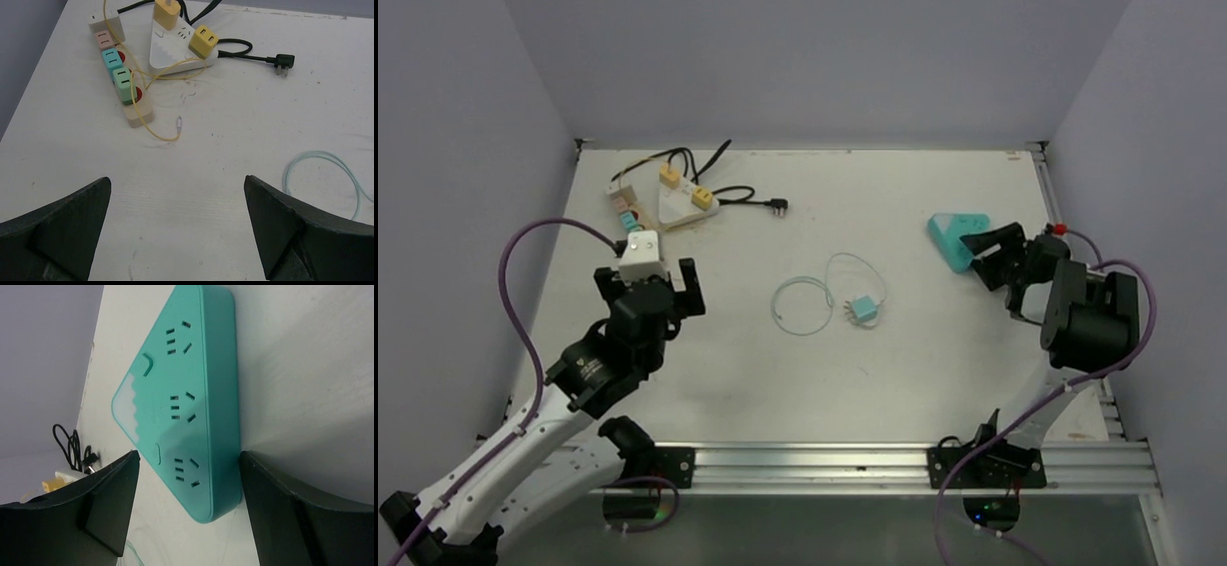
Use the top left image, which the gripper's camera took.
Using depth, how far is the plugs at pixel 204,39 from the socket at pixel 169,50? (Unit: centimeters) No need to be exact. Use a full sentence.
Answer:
The estimated distance from the socket at pixel 169,50 to the plugs at pixel 204,39 is 7 centimeters.
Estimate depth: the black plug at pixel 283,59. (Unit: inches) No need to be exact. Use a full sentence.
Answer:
From the viewpoint of this photo, the black plug at pixel 283,59 is 17 inches away.
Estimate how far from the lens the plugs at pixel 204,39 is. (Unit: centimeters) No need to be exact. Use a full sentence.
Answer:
Relative to the camera, the plugs at pixel 204,39 sits at a depth of 38 centimeters.
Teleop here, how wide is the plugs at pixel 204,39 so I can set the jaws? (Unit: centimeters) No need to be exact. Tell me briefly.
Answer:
The plugs at pixel 204,39 has a width of 4 centimeters.
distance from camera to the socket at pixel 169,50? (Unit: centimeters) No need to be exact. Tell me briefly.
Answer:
The socket at pixel 169,50 sits 41 centimeters from the camera.
